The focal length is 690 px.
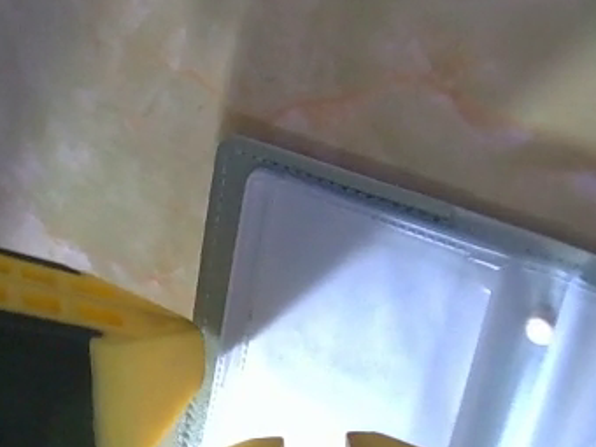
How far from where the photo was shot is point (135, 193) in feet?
0.62

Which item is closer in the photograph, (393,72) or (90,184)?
(393,72)

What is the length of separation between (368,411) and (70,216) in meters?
0.11

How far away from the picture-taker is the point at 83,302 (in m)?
0.15

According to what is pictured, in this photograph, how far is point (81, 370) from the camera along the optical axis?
0.425ft

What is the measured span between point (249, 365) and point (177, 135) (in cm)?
6.1

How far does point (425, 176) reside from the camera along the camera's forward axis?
0.14m

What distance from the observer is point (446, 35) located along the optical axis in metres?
0.13

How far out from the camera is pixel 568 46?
11.8 centimetres

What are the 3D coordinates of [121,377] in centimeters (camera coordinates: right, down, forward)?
(-3.4, 3.0, 13.5)

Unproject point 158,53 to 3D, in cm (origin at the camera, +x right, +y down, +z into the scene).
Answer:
(-3.6, -4.4, 17.5)

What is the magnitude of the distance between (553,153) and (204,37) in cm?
8.8

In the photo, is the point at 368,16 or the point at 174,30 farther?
the point at 174,30

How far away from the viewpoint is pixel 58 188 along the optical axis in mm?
208

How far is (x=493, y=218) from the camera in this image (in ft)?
0.43

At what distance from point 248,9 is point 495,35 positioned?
0.06 metres

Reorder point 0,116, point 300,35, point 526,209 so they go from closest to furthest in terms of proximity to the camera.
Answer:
point 526,209, point 300,35, point 0,116

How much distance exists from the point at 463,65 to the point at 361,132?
26 millimetres

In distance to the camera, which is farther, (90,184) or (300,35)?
(90,184)

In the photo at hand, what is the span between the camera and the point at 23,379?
0.411ft

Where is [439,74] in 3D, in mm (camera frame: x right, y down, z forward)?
(28, -29, 133)

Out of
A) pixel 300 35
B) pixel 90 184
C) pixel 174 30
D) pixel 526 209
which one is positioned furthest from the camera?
pixel 90 184
